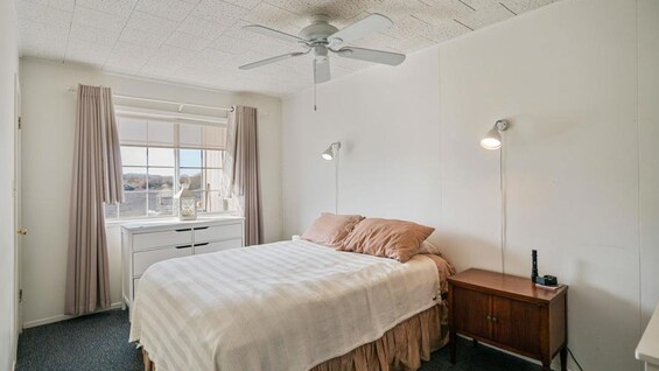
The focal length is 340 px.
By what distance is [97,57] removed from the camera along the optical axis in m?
3.05

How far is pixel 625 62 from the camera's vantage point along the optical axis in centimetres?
212

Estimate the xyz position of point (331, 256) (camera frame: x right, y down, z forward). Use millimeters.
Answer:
(15, 575, 2808)

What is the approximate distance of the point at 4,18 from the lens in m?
1.54

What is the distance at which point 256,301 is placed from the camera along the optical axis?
1.78m

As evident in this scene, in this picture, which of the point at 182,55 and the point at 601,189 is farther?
the point at 182,55

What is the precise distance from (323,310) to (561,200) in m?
1.76

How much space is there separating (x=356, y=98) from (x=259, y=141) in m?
1.54

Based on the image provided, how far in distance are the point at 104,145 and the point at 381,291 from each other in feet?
9.79

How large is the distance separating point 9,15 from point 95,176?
1.75 m

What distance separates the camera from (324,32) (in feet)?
7.59

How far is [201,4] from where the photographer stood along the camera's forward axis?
7.14 ft

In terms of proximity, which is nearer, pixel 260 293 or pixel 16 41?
pixel 260 293

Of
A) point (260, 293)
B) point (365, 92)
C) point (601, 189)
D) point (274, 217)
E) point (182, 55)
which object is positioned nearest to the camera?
point (260, 293)

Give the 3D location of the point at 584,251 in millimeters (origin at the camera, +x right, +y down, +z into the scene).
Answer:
(1642, 424, 2286)

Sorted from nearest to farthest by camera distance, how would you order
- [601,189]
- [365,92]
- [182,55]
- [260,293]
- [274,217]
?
1. [260,293]
2. [601,189]
3. [182,55]
4. [365,92]
5. [274,217]

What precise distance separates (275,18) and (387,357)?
237cm

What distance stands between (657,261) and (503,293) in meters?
0.82

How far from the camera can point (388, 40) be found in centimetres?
283

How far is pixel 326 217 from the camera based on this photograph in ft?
11.8

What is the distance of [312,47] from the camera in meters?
2.40

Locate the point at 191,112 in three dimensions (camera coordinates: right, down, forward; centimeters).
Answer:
(-167, -88, 407)

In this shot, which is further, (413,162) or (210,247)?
(210,247)
